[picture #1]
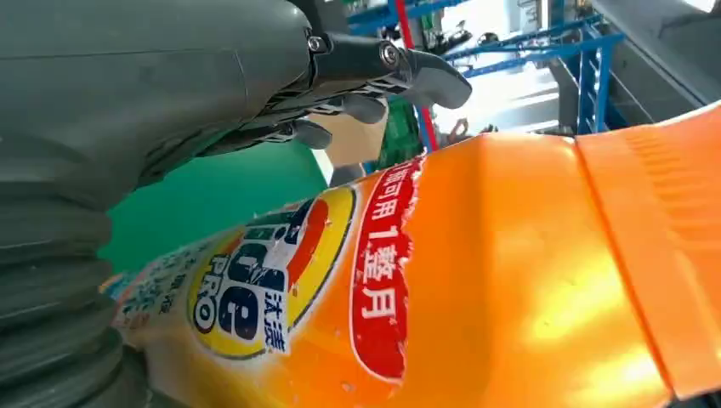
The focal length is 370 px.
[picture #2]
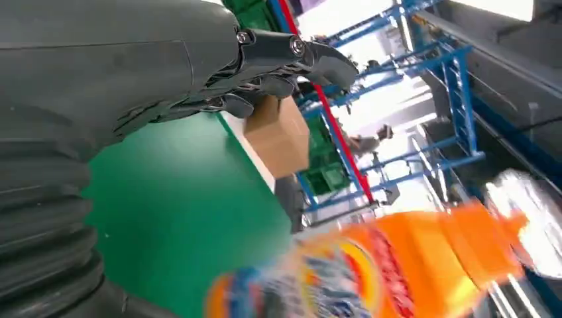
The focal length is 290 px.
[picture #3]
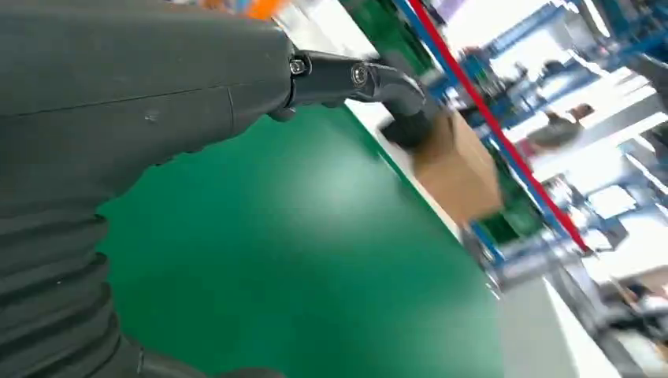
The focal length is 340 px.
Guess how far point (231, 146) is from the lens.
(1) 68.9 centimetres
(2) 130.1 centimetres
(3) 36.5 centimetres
3
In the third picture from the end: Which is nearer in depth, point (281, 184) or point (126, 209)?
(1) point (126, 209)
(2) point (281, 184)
1
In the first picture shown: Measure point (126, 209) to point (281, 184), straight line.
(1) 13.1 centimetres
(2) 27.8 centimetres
2
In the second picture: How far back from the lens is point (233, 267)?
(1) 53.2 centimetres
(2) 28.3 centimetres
1
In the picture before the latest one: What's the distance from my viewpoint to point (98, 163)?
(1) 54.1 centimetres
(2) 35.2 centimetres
2
